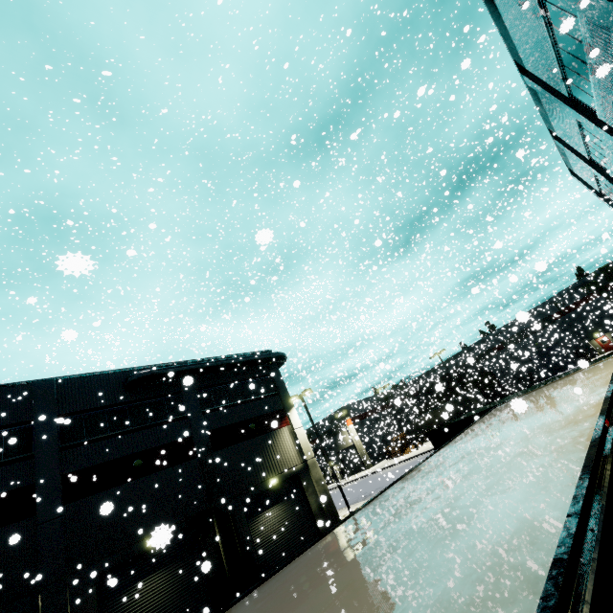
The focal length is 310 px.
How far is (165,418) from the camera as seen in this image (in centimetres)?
2073

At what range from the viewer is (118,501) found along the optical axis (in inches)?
660

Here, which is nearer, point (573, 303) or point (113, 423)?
point (113, 423)

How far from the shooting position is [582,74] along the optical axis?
411 inches

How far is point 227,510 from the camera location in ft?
63.0

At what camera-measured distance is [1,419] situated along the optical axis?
1612cm

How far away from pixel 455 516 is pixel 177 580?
69.1 ft

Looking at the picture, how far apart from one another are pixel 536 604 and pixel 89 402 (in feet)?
75.8

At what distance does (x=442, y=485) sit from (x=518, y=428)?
1.58 meters

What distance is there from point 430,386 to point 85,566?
175 feet

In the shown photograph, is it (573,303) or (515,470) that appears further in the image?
(573,303)

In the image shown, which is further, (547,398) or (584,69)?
(584,69)

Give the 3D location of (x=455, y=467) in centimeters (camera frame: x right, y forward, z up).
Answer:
(170, 350, -184)

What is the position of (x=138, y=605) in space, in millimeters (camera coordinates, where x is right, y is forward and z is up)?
(-8295, 15125, -14771)

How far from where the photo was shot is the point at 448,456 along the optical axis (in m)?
4.36

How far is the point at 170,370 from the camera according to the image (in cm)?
2139

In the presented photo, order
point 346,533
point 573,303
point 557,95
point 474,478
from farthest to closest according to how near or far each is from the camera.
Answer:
point 573,303, point 557,95, point 346,533, point 474,478

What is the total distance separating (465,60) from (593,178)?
82.4 ft

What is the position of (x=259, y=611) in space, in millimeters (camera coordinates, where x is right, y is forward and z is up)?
(-338, 2186, -2175)

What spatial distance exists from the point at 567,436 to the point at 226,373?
24685 millimetres

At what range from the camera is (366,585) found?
177 cm

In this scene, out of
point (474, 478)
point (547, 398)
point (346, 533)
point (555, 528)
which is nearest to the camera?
point (555, 528)

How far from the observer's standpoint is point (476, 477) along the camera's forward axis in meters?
2.76
